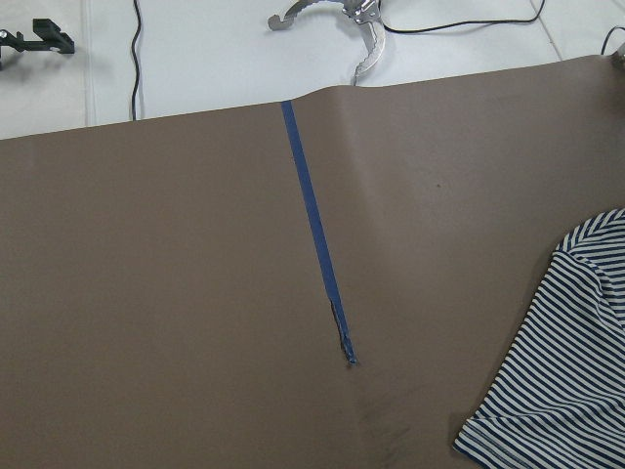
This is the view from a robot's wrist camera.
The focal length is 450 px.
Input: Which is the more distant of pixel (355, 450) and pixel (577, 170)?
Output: pixel (577, 170)
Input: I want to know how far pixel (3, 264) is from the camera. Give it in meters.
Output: around 0.364 m
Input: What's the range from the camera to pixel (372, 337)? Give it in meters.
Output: around 0.367 m
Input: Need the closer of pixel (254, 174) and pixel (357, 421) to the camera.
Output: pixel (357, 421)
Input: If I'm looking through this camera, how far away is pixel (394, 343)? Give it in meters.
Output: around 0.367 m
